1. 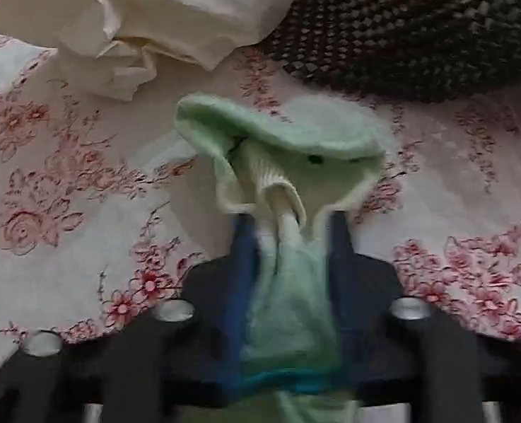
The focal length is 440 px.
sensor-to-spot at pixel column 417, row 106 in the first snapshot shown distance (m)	0.154
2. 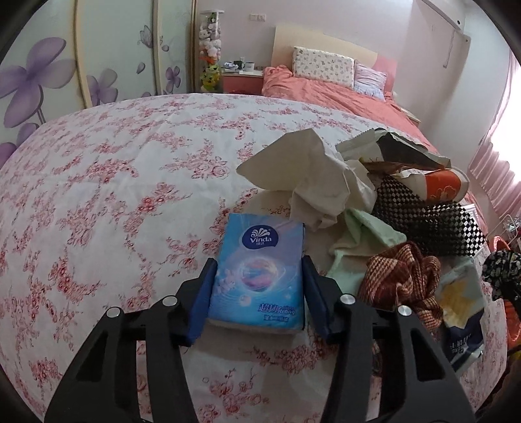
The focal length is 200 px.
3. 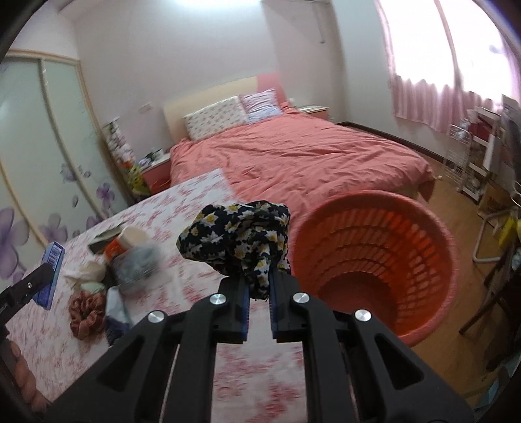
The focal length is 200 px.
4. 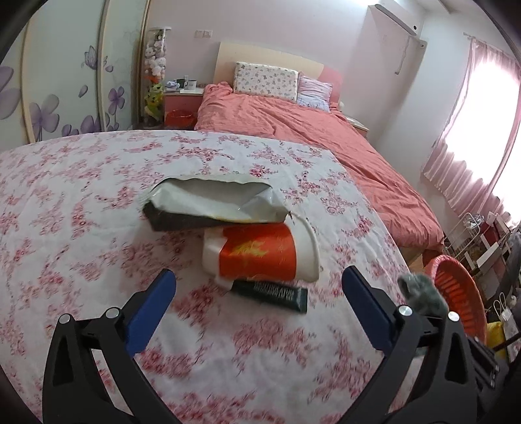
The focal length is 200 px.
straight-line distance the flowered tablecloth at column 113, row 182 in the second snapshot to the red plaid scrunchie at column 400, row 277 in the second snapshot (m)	0.251
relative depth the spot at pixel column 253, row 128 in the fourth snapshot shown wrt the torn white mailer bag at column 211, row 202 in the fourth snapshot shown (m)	0.929
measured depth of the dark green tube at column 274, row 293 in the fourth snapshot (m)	0.153
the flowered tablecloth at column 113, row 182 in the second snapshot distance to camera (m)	0.165
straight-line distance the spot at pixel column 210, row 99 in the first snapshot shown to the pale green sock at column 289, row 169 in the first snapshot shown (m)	0.033
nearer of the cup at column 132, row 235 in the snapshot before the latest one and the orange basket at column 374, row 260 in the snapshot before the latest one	cup
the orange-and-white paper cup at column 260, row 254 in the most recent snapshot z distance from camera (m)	0.135
